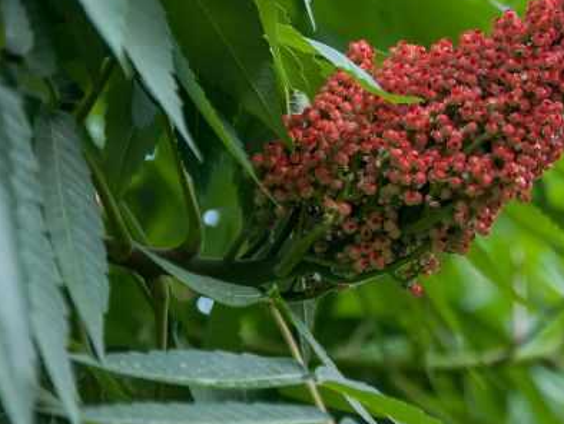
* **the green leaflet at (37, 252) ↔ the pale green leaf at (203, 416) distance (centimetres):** 8
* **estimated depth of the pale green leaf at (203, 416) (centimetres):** 60
